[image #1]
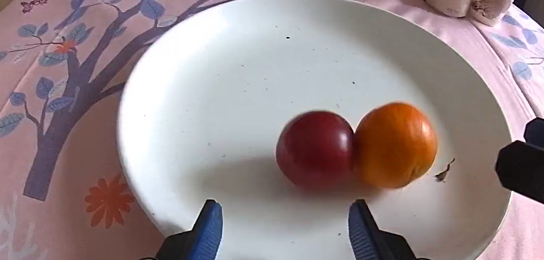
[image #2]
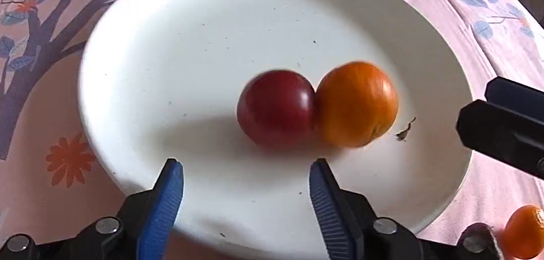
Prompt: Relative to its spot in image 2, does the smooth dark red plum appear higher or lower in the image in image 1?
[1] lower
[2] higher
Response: 1

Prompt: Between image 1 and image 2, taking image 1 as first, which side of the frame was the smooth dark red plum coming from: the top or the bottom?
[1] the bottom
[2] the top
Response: 1

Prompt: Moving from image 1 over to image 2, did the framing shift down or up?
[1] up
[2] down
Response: 2

